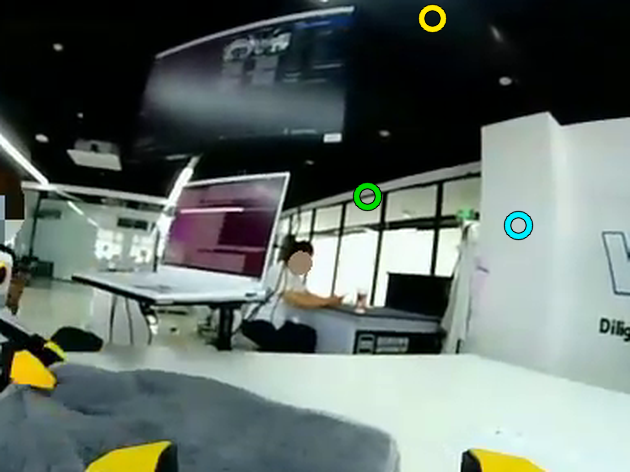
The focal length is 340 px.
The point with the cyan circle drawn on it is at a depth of 2.41m.
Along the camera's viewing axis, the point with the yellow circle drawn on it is 1.91m out.
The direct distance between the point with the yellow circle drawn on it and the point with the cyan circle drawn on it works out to 1.68m.
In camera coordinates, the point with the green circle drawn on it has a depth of 5.26m.
